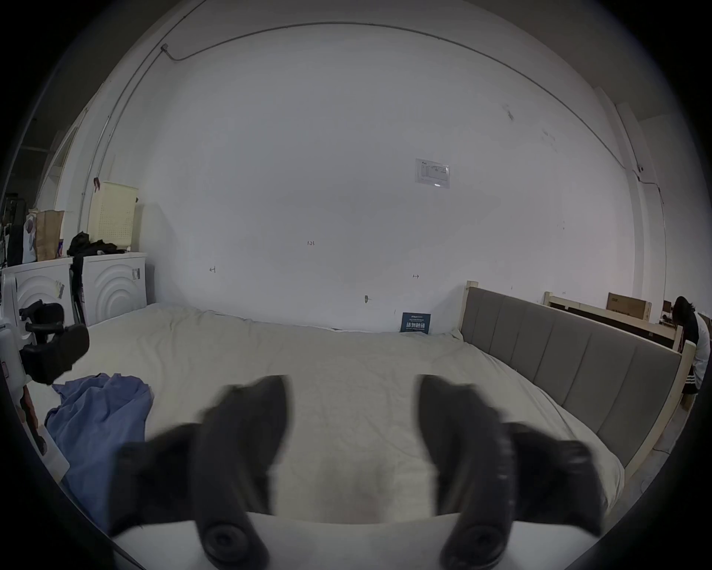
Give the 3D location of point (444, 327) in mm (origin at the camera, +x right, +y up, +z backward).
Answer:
(546, -260, -1207)

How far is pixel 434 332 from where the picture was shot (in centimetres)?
120.7

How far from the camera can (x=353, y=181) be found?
109.1cm

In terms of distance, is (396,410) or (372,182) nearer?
(396,410)

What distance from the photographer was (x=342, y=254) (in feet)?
3.736

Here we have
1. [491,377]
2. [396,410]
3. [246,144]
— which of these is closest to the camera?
[396,410]

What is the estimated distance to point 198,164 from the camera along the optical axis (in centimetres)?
102.6

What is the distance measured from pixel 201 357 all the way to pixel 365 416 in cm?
58.1

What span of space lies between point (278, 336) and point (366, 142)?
1.170m

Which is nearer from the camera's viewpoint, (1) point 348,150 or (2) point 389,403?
(2) point 389,403

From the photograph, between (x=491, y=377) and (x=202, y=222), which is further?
(x=202, y=222)

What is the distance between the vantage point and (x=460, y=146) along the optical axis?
1.073 meters

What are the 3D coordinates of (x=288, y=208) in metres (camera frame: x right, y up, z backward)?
(-0.382, 0.433, -1.098)

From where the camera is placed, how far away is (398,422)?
442mm

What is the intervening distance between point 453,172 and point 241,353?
1.466m

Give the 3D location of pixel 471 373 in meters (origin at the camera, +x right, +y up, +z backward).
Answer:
(0.431, -0.326, -0.667)

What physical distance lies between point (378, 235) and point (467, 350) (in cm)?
75.0

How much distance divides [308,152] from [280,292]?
2.742 ft

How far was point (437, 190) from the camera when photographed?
3.641ft

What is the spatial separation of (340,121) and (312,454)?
152.0cm

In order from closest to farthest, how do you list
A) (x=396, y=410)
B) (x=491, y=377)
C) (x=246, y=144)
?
(x=396, y=410), (x=491, y=377), (x=246, y=144)

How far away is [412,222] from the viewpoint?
113.0 centimetres

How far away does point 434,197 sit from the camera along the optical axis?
3.659ft
